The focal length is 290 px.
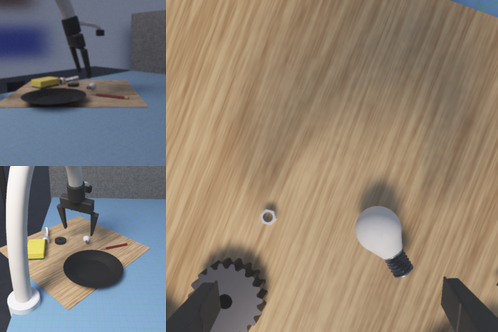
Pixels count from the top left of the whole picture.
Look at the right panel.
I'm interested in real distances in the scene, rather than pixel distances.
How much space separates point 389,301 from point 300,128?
0.131m

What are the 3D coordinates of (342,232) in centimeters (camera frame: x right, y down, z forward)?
(0.7, 4.5, 19.8)

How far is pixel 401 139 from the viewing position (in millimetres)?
196

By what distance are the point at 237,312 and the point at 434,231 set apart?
139 mm

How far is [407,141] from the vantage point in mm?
196

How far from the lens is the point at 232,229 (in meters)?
0.202

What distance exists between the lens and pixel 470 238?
193 millimetres

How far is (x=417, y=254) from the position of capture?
19.5 cm

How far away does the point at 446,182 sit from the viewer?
19.4 cm

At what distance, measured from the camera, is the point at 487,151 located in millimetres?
193

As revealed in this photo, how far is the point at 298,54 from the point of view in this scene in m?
0.200

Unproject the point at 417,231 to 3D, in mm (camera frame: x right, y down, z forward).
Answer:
(57, 44, 195)

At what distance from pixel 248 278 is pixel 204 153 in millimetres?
89

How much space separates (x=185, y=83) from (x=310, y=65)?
0.088 metres
